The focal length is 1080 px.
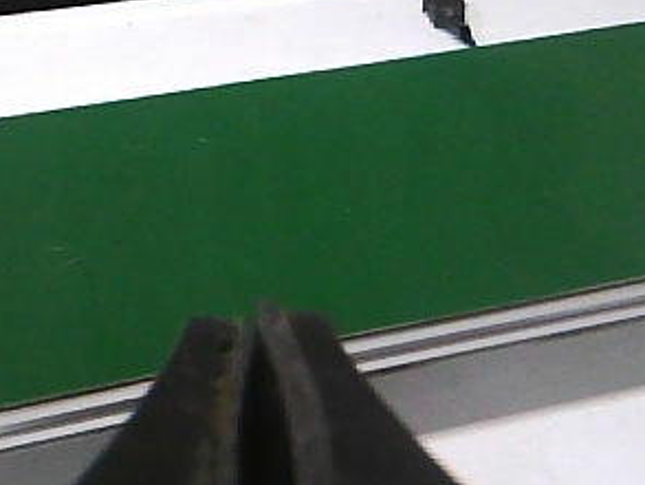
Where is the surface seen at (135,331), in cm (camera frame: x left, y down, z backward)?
(6.7, 3.2, -38.6)

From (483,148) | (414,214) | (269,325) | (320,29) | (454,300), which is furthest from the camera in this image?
(320,29)

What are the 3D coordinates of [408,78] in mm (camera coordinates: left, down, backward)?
(-39, -75, -494)

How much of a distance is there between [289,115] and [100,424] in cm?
16.3

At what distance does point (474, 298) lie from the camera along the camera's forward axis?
16.01 inches

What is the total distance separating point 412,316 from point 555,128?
127 mm

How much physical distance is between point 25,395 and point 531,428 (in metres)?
0.208

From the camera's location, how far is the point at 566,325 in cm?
42.3

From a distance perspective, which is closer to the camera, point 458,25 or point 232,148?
point 232,148

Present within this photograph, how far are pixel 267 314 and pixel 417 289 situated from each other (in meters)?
0.291

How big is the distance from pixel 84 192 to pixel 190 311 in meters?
0.075

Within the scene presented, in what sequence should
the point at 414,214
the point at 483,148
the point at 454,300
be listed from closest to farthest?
the point at 454,300 < the point at 414,214 < the point at 483,148

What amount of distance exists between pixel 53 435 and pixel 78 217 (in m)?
0.089

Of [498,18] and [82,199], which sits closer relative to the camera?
[82,199]

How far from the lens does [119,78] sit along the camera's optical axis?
23.28 inches

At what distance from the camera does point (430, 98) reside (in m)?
0.485

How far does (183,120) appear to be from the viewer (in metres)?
0.464

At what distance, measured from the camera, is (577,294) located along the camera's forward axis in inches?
16.31

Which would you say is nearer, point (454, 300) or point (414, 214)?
point (454, 300)

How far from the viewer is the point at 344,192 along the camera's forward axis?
17.36 inches

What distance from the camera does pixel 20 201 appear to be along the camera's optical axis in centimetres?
42.4

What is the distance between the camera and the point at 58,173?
43.7 centimetres

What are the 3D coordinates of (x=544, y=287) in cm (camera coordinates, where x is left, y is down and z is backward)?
(-8.2, 1.6, -41.3)
